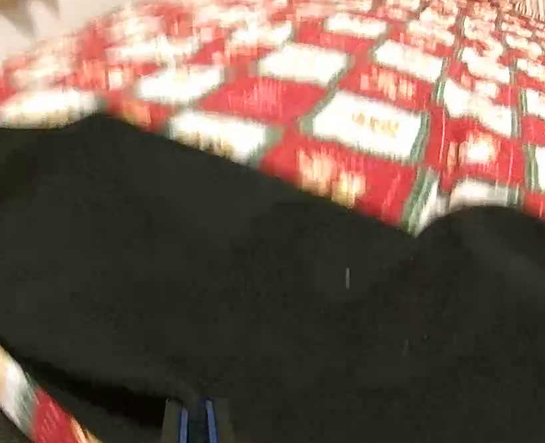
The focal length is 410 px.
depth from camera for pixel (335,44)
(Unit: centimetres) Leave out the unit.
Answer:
45.1
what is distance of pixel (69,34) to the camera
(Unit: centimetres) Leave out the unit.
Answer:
65.4
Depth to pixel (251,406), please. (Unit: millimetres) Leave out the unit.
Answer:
127
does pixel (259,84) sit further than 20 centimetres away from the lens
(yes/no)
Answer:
yes
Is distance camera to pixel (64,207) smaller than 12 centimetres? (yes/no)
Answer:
no
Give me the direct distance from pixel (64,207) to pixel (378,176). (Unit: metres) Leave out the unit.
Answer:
0.182
